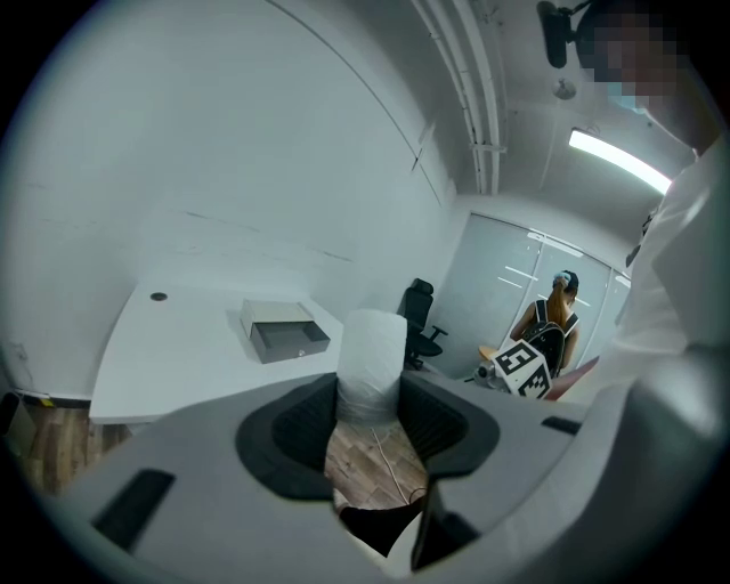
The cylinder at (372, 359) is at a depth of nine centimetres.
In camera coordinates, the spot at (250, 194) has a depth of fifty-six centimetres.
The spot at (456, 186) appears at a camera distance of two hundred fourteen centimetres.
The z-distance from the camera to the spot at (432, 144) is one hundred thirty-one centimetres.
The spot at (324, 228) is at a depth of ninety-one centimetres.
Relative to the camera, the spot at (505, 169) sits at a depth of one hundred eighty-one centimetres.
